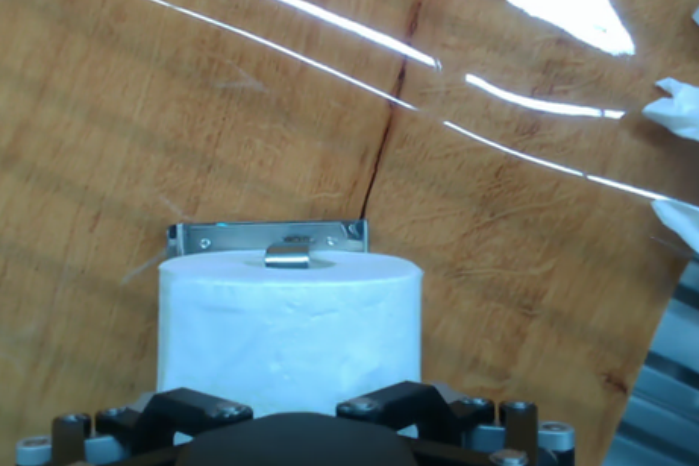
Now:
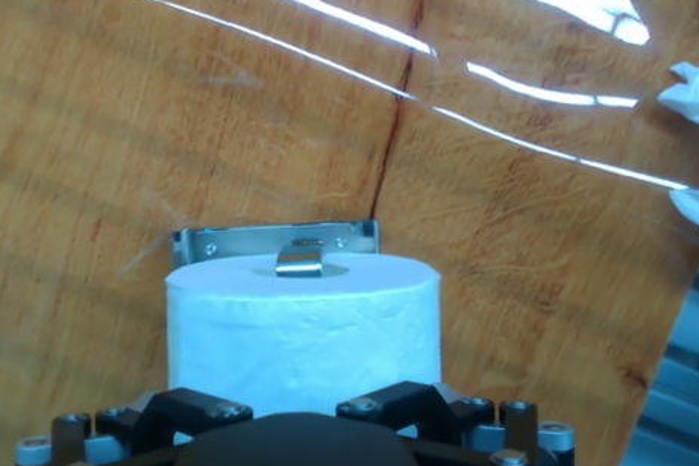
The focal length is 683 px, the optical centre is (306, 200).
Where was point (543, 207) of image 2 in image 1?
[529, 213]
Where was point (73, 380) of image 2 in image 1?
[67, 366]
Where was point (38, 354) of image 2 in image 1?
[35, 340]
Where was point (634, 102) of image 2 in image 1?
[620, 114]
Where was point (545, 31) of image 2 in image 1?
[535, 44]
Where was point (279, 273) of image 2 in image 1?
[268, 264]
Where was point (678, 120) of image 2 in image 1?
[662, 133]
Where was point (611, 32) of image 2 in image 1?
[599, 47]
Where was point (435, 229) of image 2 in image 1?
[424, 232]
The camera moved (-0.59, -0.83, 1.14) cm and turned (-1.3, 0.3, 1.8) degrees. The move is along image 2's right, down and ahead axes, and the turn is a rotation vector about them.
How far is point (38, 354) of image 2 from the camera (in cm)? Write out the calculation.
In image 1: (35, 340)
Lens distortion: small
Without the rotation = (35, 340) rotated by (1.3, -0.3, -1.8) degrees = (36, 333)
Parallax in y = 333 − 354 = -21 px
Pixels from centre = 333 − 200 = 133 px
Depth = (focal length × move down − pixels from centre × move ahead) ÷ parallax = (683 × (-0.83) − 133 × 1.14) ÷ (-21) = (-566.89 − 151.62) ÷ (-21) = -718.51 ÷ (-21) = 34.2 cm
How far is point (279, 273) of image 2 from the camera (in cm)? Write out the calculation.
In image 1: (268, 264)
Lens distortion: small
Without the rotation = (268, 264) rotated by (1.3, -0.3, -1.8) degrees = (266, 250)
Parallax in y = 250 − 273 = -23 px
Pixels from centre = 250 − 200 = 50 px
Depth = (focal length × move down − pixels from centre × move ahead) ÷ parallax = (683 × (-0.83) − 50 × 1.14) ÷ (-23) = (-566.89 − 57) ÷ (-23) = -623.89 ÷ (-23) = 27.1 cm
